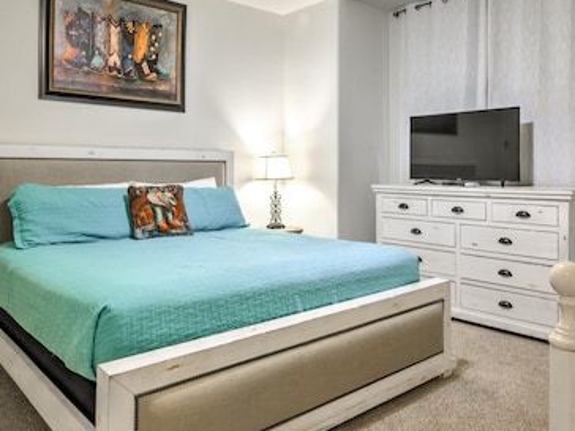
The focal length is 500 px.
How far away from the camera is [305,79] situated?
4.41m

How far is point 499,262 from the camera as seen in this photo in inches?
135

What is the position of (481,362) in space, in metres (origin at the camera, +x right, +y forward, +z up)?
(1.08, 2.90, -0.81)

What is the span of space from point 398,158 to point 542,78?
4.55 feet

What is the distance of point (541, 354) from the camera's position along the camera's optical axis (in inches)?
120

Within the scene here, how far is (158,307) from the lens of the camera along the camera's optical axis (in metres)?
1.68

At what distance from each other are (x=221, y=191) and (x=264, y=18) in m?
1.84

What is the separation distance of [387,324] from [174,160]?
2.18 meters

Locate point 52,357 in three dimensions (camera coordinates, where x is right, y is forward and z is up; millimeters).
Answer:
(-889, 1922, -533)

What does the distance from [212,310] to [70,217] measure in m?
1.47

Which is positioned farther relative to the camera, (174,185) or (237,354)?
(174,185)

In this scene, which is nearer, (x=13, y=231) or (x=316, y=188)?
(x=13, y=231)

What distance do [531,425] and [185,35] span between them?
3.40 metres

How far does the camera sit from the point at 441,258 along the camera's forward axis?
3737 millimetres

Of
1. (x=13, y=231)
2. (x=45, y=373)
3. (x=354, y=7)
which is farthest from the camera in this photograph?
(x=354, y=7)

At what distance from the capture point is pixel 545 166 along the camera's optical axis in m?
3.59

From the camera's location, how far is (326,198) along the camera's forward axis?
4.32 metres

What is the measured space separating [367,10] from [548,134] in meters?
1.88

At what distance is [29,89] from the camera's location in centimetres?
315

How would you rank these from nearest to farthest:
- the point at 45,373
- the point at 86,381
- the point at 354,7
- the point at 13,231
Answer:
1. the point at 86,381
2. the point at 45,373
3. the point at 13,231
4. the point at 354,7

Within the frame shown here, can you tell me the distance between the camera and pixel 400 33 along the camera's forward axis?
445 cm

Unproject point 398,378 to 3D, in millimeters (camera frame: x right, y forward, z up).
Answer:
(508, 2366, -737)

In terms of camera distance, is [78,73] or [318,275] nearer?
[318,275]
